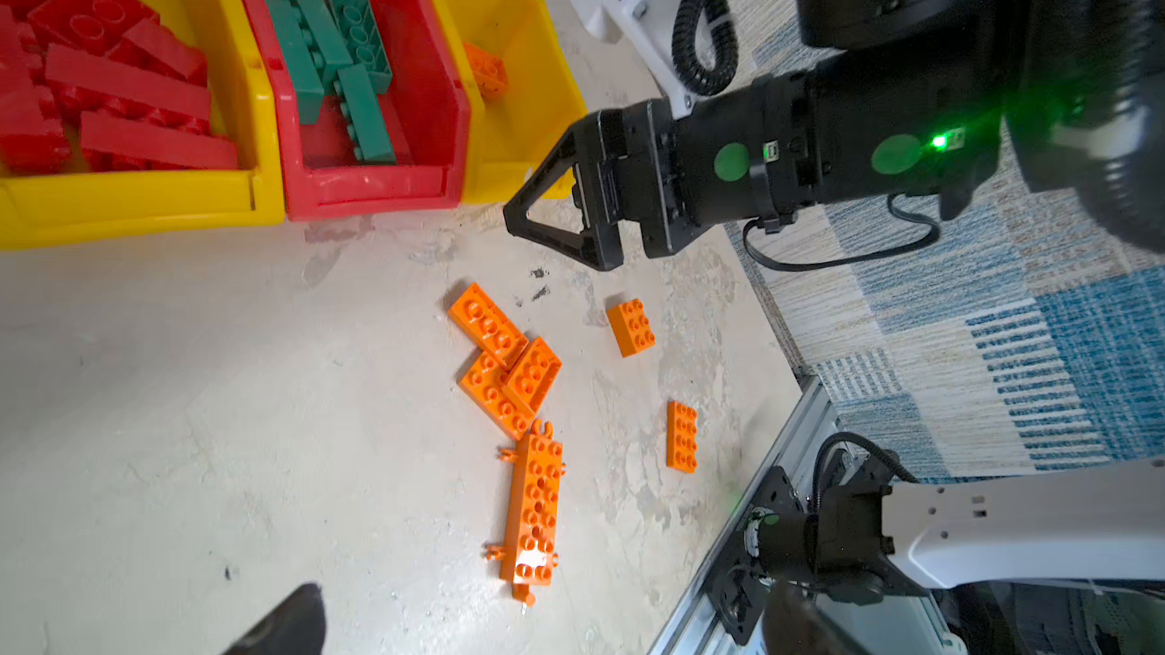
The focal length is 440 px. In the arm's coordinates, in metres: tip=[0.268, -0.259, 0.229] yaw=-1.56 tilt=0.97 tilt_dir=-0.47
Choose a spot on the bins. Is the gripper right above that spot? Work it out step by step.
Bins: at (373, 194)
Where the gripper would land: (330, 554)
Error right in the picture ≈ -0.011 m, after correcting for the viewing angle (in raw pixels, the point is right of the landing spot)
Error up in the picture ≈ 0.206 m
Picture right, in the arm's axes = (cos(yaw), sin(yaw)) = (cos(-1.56), sin(-1.56)) = (0.011, -1.000)
Picture up, in the arm's axes = (-sin(yaw), cos(yaw)) = (1.000, 0.011)
Move = error right * picture right + error up * picture up = -0.011 * (0.011, -1.000) + 0.206 * (1.000, 0.011) = (0.206, 0.013) m
Goal = tip + move = (0.268, -0.259) + (0.206, 0.013) = (0.474, -0.246) m
Length of the move = sqrt(0.206^2 + 0.013^2) = 0.206 m
Lined up (within 0.02 m)? 0.206 >= 0.02, so no
